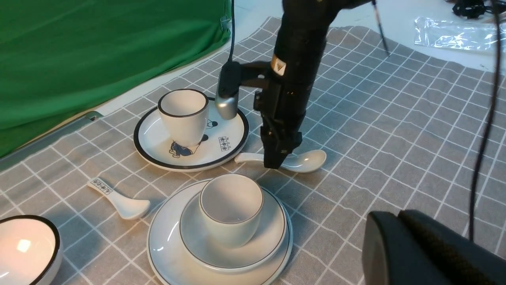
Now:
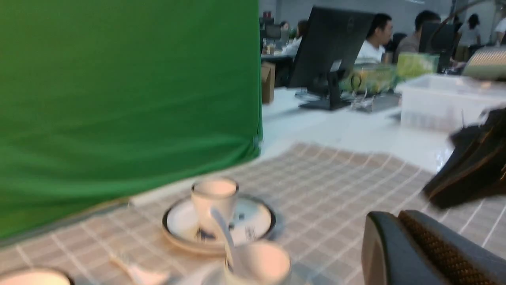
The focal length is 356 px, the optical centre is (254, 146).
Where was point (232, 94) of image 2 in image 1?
out of view
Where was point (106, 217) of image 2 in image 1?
[75, 135]
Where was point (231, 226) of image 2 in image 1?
[204, 139]
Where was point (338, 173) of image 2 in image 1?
hidden
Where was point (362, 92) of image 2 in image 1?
out of view
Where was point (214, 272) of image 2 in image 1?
[191, 201]
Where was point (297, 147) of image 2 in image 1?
[270, 25]
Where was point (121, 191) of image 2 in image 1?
[85, 104]
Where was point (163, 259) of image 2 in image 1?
[141, 178]
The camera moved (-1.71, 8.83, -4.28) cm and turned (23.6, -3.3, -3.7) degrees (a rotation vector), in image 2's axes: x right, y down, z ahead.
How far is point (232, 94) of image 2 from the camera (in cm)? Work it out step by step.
In image 1: out of view, so can't triangulate
Depth: about 86.4 cm
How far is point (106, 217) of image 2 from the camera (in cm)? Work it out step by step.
In image 1: (75, 135)
Lens distortion: small
Without the rotation = (75, 135) rotated by (-23.6, 3.3, 3.7) degrees = (85, 275)
Shift in y = 275 - 217 = 58 px
Pixels from centre = 275 - 146 = 129 px
Depth = (focal length * move down - pixels from centre * move ahead) / shift = (356 * 8.83 - 129 * (-4.28)) / 58 = (3143.48 - (-552.12)) / 58 = 3695.6 / 58 = 63.7 cm
